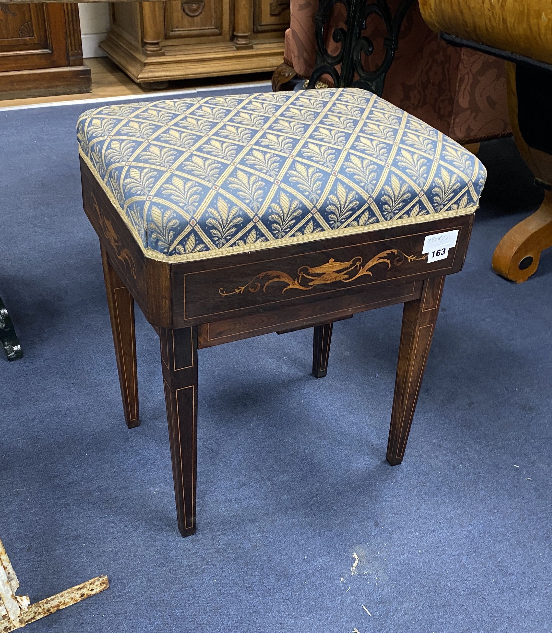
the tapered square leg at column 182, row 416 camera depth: 4.6 feet
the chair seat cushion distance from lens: 4.3 feet
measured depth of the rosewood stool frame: 4.5 feet
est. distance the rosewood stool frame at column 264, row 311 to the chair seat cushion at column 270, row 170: 0.6 feet
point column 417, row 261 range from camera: 4.7 feet
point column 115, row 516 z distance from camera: 5.2 feet
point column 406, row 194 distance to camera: 4.4 feet
